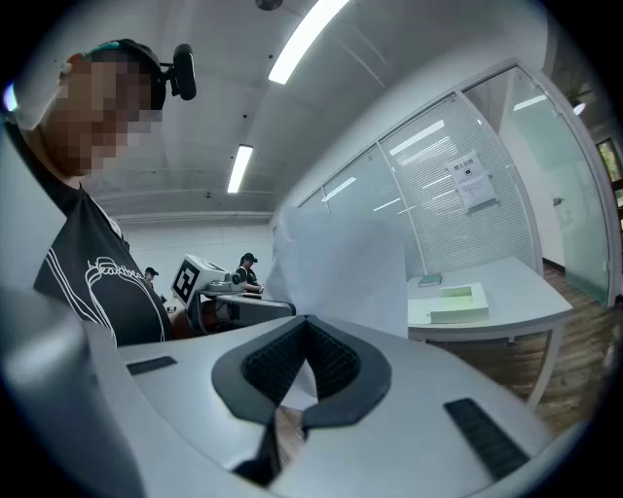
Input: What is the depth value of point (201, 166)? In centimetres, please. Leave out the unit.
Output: 266.9
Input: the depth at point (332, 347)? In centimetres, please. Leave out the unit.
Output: 7.8
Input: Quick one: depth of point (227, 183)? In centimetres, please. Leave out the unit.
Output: 344.2
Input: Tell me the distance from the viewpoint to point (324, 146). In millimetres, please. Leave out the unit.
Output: 2281
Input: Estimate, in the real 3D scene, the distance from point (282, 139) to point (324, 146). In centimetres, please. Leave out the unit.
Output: 106.4
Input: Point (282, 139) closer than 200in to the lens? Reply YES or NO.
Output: YES
